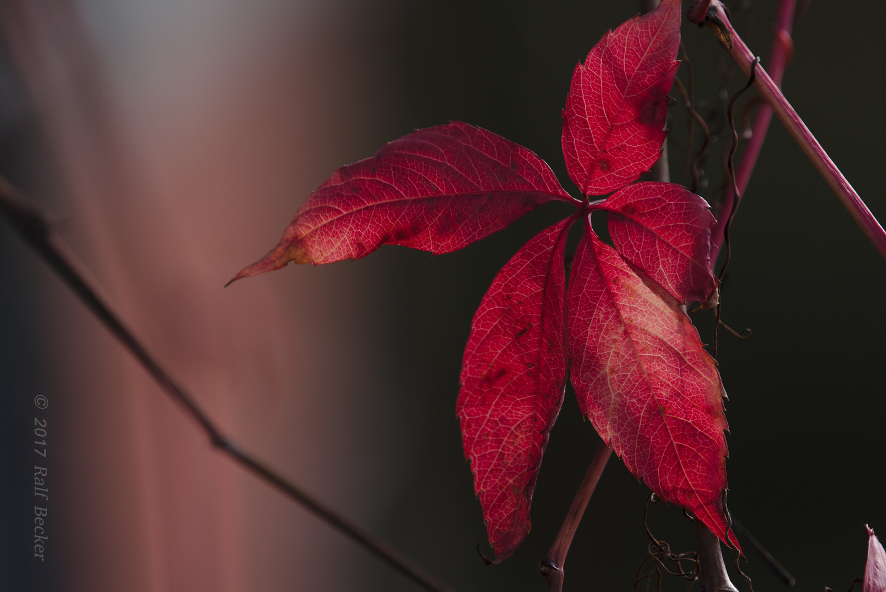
- Check whether the distance from the camera to point (701, 437) is below 0.05m.
- No
- Distance of the red leaflet at (515, 385) from the lens? A rough figure will do.
- 0.12m
- farther from camera: point (27, 351) than point (484, 215)?
- Yes
- I'd like the distance from the camera to point (695, 422). A rough figure will do.
- 0.11m
- Using depth, how far is point (484, 215) from the red leaflet at (515, 385)? A rough figure will do.
- 0.03m
